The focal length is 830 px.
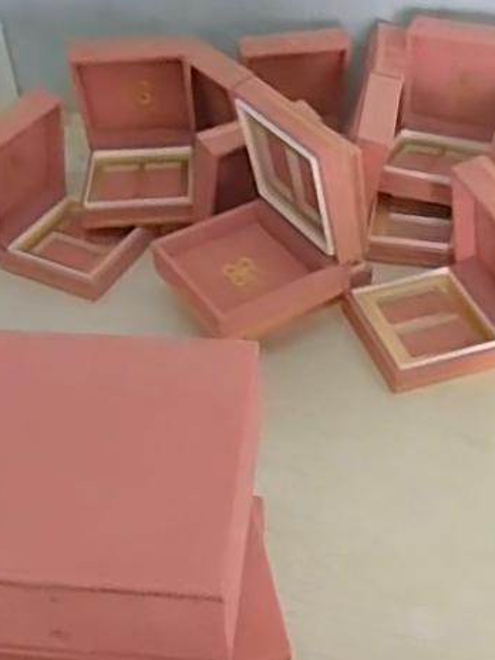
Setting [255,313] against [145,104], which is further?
[145,104]

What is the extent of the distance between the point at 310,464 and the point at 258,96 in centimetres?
21.9

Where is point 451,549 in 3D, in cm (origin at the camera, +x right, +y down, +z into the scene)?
(11.6, 12.5, 46.4)

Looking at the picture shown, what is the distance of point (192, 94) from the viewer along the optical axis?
67.7 centimetres

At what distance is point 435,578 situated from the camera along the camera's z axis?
448 mm

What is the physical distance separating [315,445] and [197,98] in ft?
1.073

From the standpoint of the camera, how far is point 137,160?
2.222 ft

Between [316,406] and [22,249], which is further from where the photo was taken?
[22,249]

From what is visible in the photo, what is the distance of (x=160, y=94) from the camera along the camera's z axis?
67.0 cm

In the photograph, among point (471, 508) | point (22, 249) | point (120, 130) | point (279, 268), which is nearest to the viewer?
point (471, 508)

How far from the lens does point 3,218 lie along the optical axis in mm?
633

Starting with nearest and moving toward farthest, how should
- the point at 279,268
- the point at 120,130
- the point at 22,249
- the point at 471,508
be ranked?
the point at 471,508 < the point at 279,268 < the point at 22,249 < the point at 120,130

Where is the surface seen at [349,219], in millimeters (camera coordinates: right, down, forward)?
(63, -68, 516)

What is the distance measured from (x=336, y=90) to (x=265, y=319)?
28.9 centimetres

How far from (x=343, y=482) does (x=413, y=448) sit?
2.32 inches

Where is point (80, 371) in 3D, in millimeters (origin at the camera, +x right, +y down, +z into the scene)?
(-51, 13, 255)

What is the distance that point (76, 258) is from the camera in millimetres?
655

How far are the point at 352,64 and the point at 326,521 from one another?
0.403 meters

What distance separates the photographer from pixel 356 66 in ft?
2.285

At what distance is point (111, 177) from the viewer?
0.670 m

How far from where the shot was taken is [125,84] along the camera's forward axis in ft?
2.167

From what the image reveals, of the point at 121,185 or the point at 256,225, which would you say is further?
the point at 121,185

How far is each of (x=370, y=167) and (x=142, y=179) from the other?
19.1 cm
